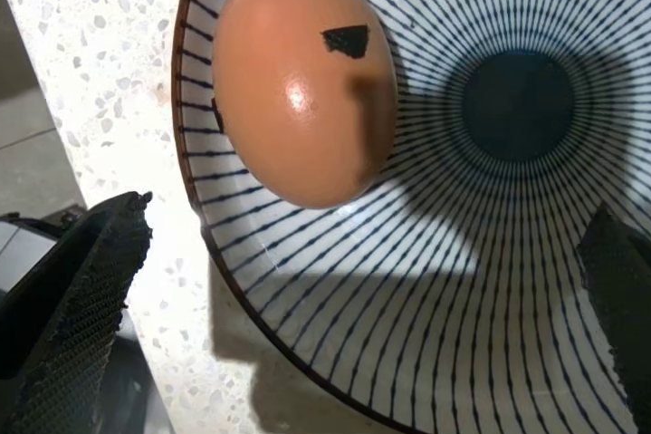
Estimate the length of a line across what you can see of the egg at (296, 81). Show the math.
Actual size ≈ 4.1 cm
Edges: (214, 81), (395, 81)
Size in the image = 395 - 214 = 181 px
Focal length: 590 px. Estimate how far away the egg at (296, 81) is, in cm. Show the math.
Depth = focal length × actual size / size in the image = 590 × 4.1 / 181 = 13.4 cm
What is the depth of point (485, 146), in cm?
16.2
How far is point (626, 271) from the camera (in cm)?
10.4
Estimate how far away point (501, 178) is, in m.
0.16
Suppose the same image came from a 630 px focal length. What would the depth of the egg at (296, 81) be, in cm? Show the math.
Depth = focal length × actual size / size in the image = 630 × 4.1 / 181 = 14.3 cm
